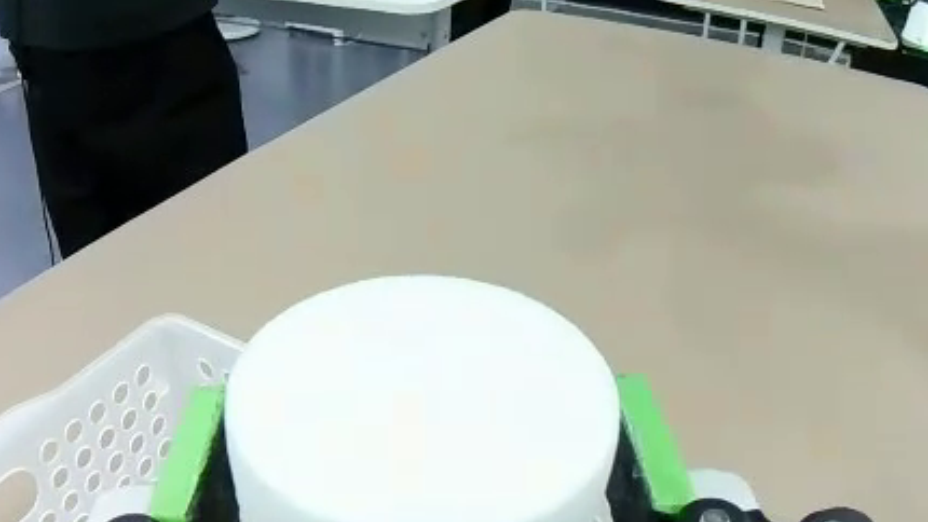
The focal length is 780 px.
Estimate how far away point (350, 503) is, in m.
0.095
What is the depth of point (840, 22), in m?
1.674
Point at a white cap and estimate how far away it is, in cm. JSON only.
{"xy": [424, 421], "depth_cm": 10.8}
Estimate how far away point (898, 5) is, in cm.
202.3
